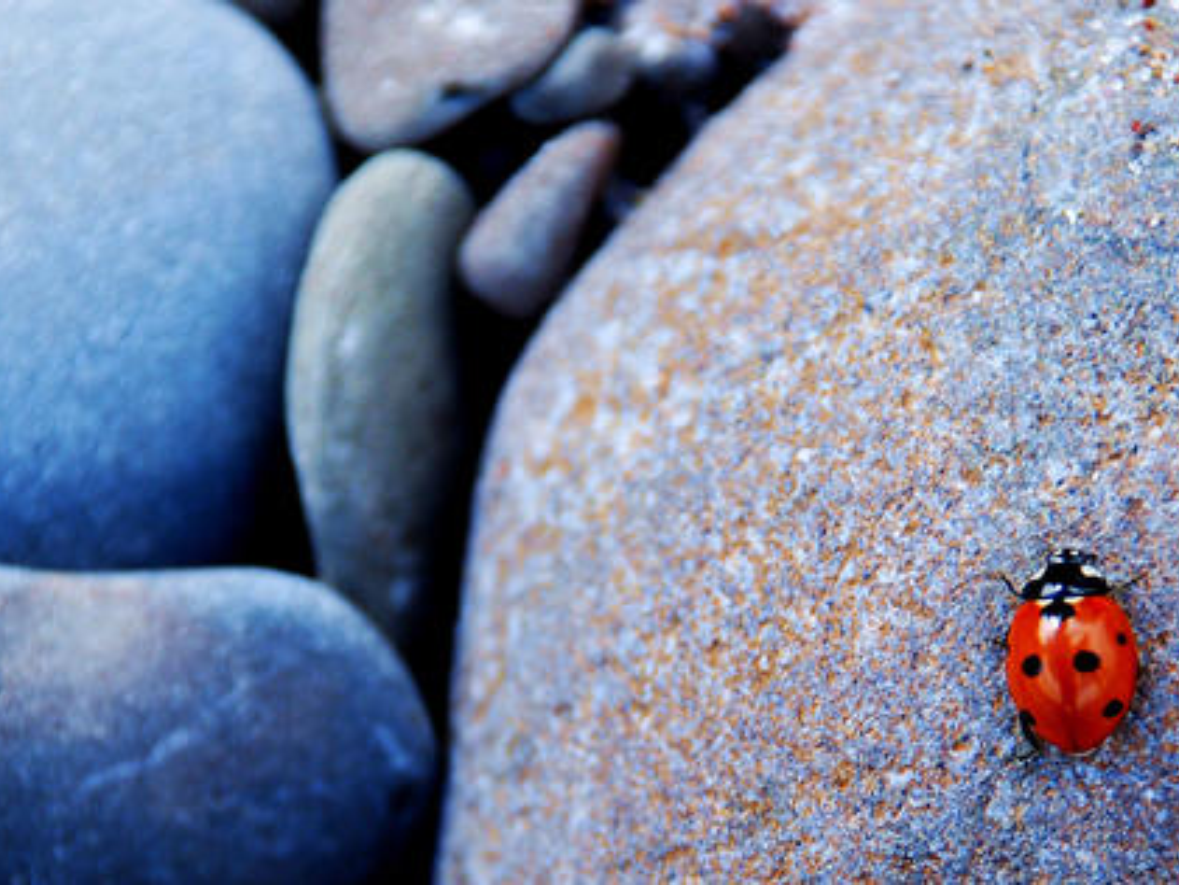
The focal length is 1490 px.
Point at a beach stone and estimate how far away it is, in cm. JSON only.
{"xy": [376, 382], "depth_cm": 7.0}
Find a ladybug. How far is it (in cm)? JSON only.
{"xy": [1071, 656], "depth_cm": 4.8}
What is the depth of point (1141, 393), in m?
0.052
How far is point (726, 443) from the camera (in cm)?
5.8
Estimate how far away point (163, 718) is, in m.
0.062
